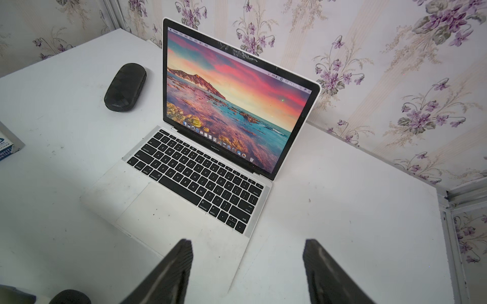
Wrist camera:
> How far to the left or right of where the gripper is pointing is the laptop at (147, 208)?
0.184 meters left, roughly.
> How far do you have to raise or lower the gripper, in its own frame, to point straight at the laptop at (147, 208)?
You'd move 0.144 meters down.
